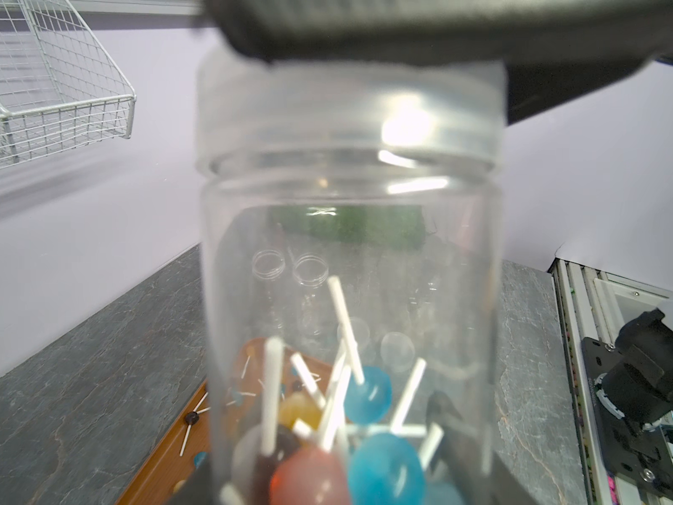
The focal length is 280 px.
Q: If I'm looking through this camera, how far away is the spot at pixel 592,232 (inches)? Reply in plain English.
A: Relative to the camera, the spot at pixel 592,232 sits at a depth of 22.7 in.
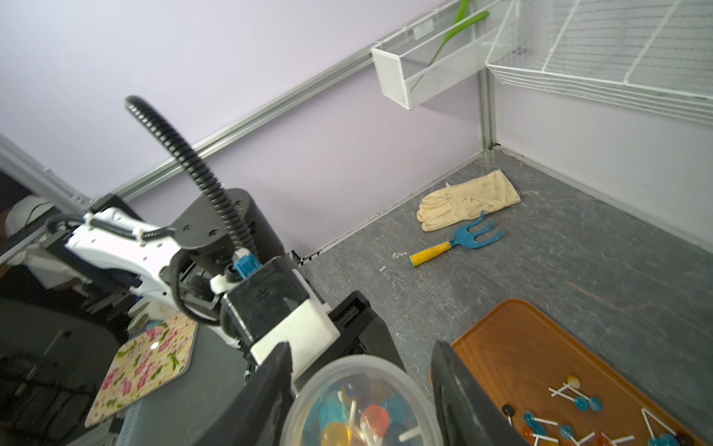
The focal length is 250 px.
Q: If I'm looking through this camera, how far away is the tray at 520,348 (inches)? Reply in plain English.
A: Relative to the camera, the tray at 520,348 sits at a depth of 16.3 in.
